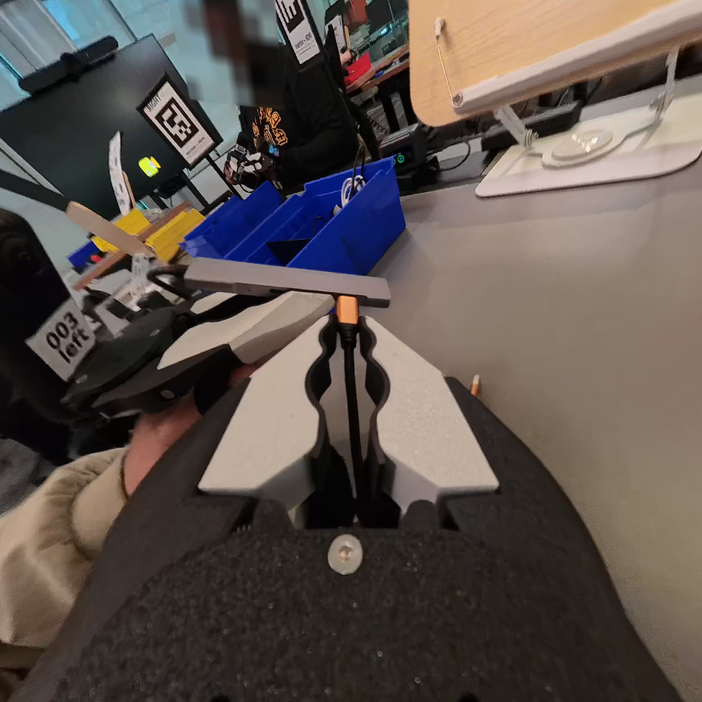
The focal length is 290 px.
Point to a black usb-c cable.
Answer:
[351,402]

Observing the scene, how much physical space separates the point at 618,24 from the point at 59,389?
491mm

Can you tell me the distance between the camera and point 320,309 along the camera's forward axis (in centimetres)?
15.1

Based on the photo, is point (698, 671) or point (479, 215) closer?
point (698, 671)

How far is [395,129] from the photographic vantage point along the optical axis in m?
2.737

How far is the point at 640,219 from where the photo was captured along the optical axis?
27.7 centimetres

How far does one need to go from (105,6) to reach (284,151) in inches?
190.35

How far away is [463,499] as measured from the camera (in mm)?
62

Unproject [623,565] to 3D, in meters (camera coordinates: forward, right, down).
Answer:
(0.147, 0.136, 0.107)

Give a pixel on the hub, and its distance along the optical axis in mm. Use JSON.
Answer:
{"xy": [289, 282], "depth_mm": 154}

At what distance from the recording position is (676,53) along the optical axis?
25.9cm

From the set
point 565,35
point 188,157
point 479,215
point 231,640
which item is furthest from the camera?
point 188,157

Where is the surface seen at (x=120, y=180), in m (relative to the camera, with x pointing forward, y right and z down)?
(1.825, -1.429, -1.057)

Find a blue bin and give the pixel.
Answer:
[323, 227]

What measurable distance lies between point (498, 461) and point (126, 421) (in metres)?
0.744

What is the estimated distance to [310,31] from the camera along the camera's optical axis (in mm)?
739

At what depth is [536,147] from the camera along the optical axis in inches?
17.32

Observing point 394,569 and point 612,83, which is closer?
point 394,569

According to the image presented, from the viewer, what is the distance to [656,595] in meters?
0.137

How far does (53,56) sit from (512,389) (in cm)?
554.2
